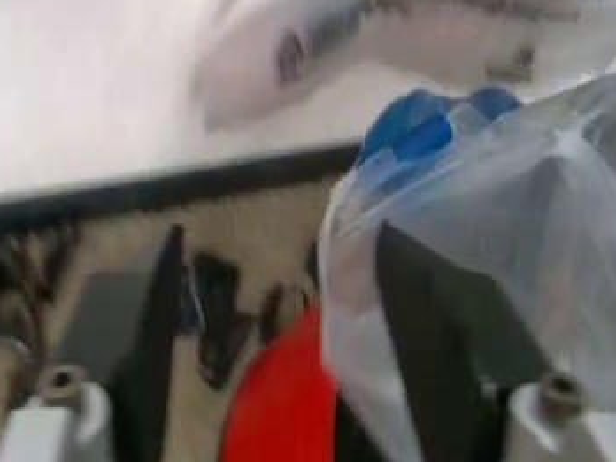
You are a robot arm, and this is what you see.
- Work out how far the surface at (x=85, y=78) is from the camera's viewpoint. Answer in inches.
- Looks like 15.3 in.
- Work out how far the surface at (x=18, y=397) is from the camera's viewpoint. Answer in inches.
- Looks like 19.0 in.
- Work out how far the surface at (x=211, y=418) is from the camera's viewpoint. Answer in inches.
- Looks like 21.3 in.
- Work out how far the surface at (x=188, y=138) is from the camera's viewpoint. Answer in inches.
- Looks like 19.8 in.
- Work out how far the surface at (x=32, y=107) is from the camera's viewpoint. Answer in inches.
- Looks like 15.4 in.
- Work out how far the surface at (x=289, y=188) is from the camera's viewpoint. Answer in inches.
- Looks like 25.1 in.
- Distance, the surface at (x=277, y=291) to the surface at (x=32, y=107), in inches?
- Somewhere around 11.4 in.
